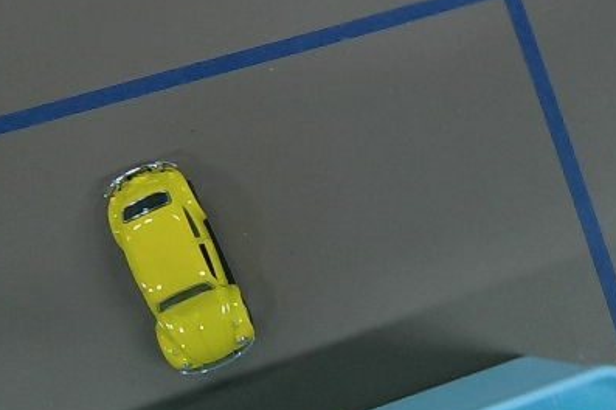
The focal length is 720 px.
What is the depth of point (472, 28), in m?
0.423
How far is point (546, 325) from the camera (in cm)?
41.0
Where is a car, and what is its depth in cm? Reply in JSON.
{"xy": [160, 229], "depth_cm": 36.8}
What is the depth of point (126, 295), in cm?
39.8
